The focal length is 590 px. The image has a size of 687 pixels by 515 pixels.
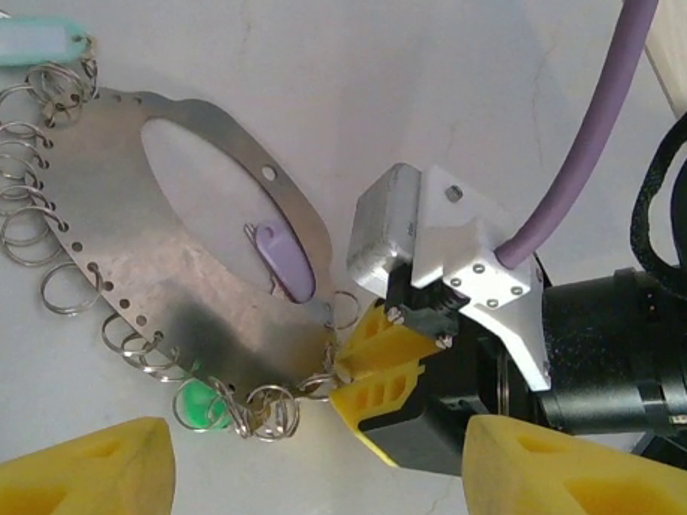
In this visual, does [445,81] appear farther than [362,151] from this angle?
Yes

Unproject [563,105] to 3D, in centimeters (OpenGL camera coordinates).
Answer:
(19.4, 13.5, -52.4)

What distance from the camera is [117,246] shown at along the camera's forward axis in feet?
0.791

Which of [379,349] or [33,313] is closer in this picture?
[33,313]

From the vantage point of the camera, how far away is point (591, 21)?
2.015 ft

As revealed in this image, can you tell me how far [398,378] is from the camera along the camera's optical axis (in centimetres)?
24.1

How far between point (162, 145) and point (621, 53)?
0.654 feet

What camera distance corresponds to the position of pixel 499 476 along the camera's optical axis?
0.080m

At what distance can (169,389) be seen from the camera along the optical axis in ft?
0.796

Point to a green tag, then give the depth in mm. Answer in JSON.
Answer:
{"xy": [196, 404], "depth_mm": 246}

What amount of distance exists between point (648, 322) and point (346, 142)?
0.636ft

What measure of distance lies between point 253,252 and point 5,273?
0.110 meters

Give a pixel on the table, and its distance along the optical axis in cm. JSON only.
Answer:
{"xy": [428, 17], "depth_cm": 43.3}

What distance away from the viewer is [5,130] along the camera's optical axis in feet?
0.741

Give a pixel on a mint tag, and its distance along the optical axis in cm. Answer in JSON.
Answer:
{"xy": [15, 38], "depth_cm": 23.3}

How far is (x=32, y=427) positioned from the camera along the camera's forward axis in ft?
0.682

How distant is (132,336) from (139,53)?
0.136m

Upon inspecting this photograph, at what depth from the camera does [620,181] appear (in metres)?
0.550

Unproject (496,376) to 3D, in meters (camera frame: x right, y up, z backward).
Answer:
(0.055, -0.043, -0.219)

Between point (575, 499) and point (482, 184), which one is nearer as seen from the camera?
point (575, 499)

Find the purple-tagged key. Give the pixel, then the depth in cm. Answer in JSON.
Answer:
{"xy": [282, 261], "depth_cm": 29.2}
